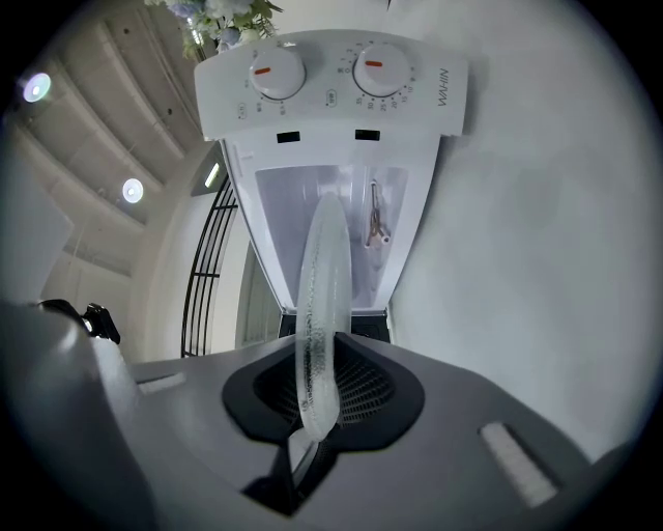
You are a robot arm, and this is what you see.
Question: Depth-wise, how much farther is the spot at x=219, y=195 than the spot at x=445, y=166, in millimeters? Tell me briefly.
Answer: Around 2726 millimetres, I think.

Question: Depth-wise, how much farther is the spot at x=231, y=259 than the spot at x=272, y=145, in millimeters? Tell me briefly.
Answer: Around 2180 millimetres, I think.

Question: Tell me how far into the scene the spot at x=418, y=166 sits, measured from the camera. In millimeters, please. Tell me briefly.
Answer: Estimated at 149 millimetres.

Question: I need the actual distance from the spot at x=219, y=195 to the spot at x=297, y=165, not the on-screen one. In millimeters, please. Tell me briefly.
Answer: Just about 3923 millimetres.

